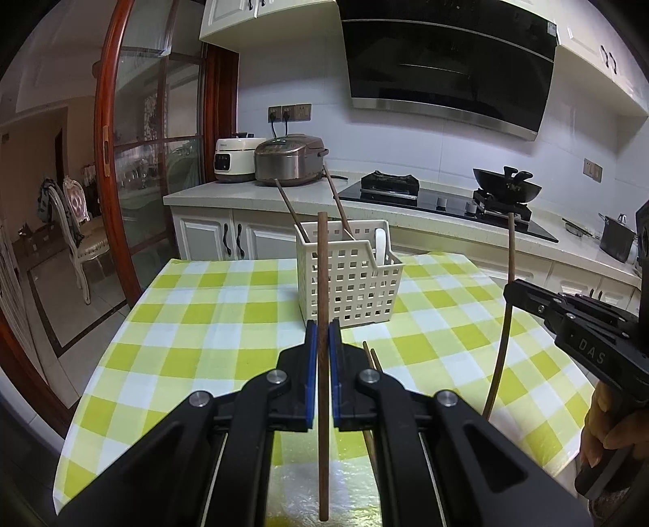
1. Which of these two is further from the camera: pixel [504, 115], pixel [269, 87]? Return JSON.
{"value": "pixel [269, 87]"}
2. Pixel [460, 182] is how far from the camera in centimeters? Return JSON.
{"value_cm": 106.3}
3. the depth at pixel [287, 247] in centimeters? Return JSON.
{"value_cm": 85.8}
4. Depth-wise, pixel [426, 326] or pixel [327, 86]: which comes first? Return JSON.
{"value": "pixel [426, 326]"}
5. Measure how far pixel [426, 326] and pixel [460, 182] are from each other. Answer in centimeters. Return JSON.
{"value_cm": 99.3}
